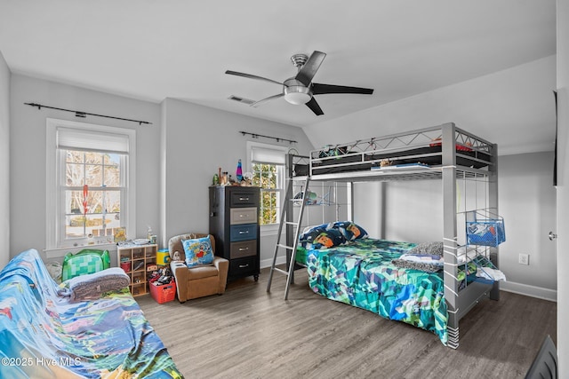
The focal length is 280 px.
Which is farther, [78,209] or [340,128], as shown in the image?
[340,128]

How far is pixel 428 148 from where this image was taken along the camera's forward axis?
2611 millimetres

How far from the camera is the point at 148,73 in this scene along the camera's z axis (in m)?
3.09

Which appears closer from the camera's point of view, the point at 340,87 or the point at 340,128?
the point at 340,87

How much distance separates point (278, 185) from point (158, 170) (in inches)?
83.7

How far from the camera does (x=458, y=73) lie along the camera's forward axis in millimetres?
2994

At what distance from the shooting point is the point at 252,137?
15.7 feet

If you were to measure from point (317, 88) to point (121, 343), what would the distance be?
8.33ft

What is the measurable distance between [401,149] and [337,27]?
127cm

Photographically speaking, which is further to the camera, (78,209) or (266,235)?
(266,235)

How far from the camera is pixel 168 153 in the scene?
390cm

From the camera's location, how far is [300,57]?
8.71ft

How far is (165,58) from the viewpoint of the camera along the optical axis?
2.75 metres

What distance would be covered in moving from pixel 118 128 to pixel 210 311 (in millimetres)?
2697

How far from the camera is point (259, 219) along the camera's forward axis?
14.1 ft

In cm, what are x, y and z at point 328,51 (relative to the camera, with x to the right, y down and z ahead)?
(42, -130, 261)

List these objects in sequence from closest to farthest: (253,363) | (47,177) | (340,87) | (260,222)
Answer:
(253,363), (340,87), (47,177), (260,222)

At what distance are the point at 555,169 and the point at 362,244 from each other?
2.85 m

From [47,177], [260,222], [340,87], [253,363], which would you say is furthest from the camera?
[260,222]

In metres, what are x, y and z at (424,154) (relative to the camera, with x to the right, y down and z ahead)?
(1.31, -0.32, 2.59)

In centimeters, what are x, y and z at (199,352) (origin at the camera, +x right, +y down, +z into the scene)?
(-72, 138, 234)

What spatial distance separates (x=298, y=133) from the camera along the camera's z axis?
551cm

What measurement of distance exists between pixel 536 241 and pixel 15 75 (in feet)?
21.3
